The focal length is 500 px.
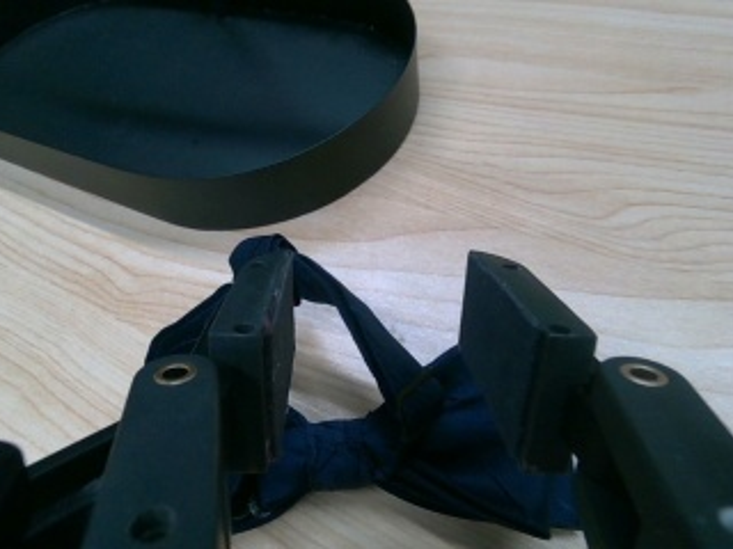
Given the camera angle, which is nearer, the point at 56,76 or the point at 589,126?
the point at 589,126

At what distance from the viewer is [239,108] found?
240 millimetres

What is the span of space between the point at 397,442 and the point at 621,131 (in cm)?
16.1

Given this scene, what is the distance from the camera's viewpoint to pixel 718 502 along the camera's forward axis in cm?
5.0

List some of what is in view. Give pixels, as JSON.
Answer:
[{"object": "crumpled fabric bow tie", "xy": [392, 431]}]

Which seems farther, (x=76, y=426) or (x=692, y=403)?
(x=76, y=426)

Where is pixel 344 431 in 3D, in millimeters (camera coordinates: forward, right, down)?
(122, -6, 38)

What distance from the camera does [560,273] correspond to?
0.168m

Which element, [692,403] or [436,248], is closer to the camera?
[692,403]

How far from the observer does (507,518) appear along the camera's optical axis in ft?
0.335

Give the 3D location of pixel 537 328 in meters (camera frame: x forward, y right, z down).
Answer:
(0.075, 0.025, 0.008)

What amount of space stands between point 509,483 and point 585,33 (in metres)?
0.220

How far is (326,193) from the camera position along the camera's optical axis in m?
0.193

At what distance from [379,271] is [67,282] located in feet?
0.416

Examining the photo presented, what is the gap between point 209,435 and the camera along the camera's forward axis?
0.057 m

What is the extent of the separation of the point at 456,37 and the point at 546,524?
8.93 inches

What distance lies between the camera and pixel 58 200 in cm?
22.4

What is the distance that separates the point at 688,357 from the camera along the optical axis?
0.148 m
